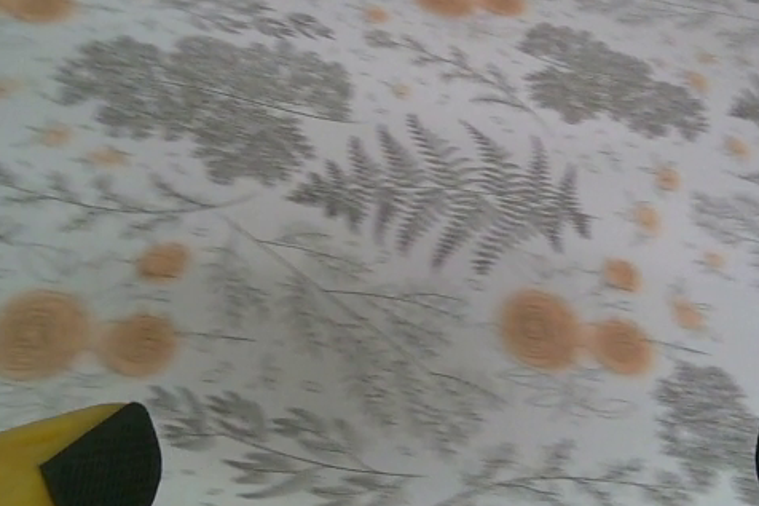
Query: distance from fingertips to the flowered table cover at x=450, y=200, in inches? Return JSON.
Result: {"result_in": 9.3}
